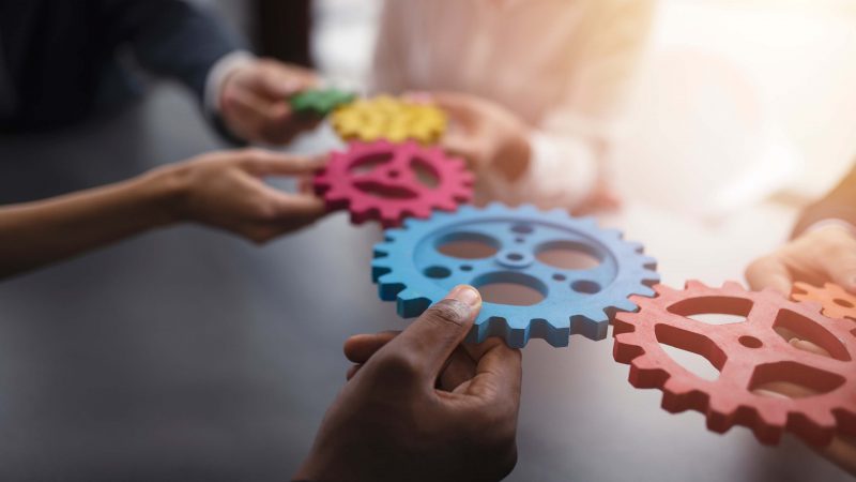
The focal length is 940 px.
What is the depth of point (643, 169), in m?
0.849
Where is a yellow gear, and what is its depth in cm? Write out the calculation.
Location: (388, 120)
Edges: (331, 119), (445, 122)
Size in pixels = sqrt((445 - 331)**2 + (122 - 119)**2) = 114 px
Physical size ~ 8.8 cm
Depth = focal length * physical size / size in pixels = 940 * 8.8 / 114 = 72.6 cm
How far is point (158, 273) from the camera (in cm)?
72.5
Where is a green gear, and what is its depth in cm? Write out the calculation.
Location: (320, 101)
Edges: (291, 105), (355, 96)
Size in pixels = sqrt((355 - 291)**2 + (105 - 96)**2) = 65 px
Physical size ~ 5.2 cm
Depth = focal length * physical size / size in pixels = 940 * 5.2 / 65 = 75.2 cm
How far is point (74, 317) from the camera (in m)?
0.671
